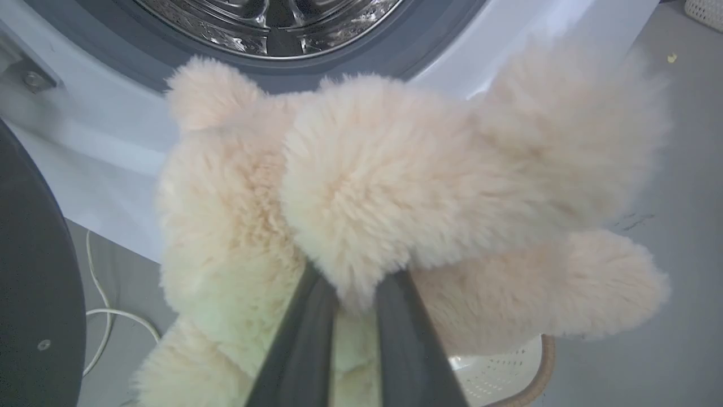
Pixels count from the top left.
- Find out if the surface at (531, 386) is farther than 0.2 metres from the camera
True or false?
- True.
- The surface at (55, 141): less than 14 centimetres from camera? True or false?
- False.
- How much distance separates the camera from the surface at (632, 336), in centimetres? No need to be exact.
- Close to 39 centimetres.
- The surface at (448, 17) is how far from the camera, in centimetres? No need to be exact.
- That's 23 centimetres.
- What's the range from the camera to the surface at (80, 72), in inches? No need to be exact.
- I'd estimate 8 inches.
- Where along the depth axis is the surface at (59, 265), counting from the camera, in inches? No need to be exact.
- It's about 8 inches away.
